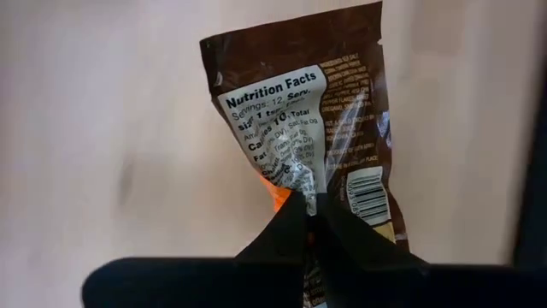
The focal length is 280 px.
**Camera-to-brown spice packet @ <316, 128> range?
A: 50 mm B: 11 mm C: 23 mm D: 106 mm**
D: 106 mm

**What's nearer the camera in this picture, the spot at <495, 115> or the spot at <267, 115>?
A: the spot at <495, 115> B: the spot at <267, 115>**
B: the spot at <267, 115>

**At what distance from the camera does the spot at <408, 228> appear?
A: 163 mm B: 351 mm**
A: 163 mm

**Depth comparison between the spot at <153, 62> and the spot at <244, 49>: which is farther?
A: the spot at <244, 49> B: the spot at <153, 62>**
B: the spot at <153, 62>

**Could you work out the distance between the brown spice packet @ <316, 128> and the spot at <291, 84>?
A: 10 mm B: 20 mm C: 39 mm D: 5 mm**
B: 20 mm

